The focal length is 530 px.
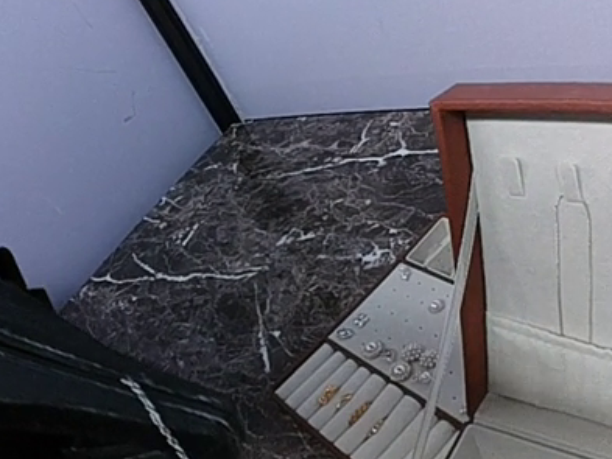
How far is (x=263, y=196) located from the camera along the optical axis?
0.65 m

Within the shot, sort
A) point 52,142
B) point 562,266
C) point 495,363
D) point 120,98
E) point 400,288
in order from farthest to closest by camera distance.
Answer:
point 120,98, point 52,142, point 400,288, point 495,363, point 562,266

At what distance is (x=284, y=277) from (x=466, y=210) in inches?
12.33

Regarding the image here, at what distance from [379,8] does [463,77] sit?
0.13 meters

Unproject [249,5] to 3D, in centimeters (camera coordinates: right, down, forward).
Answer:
(-7.4, -31.7, 70.7)

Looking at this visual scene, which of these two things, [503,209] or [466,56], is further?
[466,56]

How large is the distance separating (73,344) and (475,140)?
16.8cm

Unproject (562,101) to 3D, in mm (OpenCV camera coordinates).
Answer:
(89, -44, 167)

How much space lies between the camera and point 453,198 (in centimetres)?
21.8

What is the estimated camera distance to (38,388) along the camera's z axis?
10.3 cm

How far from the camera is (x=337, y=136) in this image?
684mm

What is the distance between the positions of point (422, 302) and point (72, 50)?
60.3cm

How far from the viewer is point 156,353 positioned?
0.51 meters

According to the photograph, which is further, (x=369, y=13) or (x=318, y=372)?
(x=369, y=13)

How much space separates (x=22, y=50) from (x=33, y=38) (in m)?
0.03

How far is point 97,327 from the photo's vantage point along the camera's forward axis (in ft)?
1.92

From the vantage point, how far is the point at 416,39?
1.997ft

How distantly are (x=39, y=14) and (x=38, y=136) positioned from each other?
0.578 ft

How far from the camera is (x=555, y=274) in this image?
0.22 m

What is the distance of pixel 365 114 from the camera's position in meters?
0.70

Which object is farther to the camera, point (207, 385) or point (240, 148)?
point (240, 148)

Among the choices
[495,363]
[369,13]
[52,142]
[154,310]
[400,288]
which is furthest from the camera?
[52,142]

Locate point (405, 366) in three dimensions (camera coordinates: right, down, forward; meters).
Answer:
(0.068, 0.092, 0.349)
